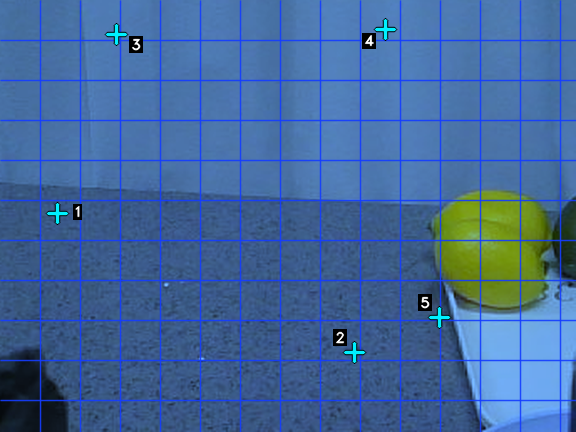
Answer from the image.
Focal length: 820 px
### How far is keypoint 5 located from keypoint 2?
79 mm

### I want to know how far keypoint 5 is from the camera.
572 mm

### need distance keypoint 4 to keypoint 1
325 mm

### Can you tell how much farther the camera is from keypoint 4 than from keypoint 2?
183 mm

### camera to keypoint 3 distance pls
716 mm

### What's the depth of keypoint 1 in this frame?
724 mm

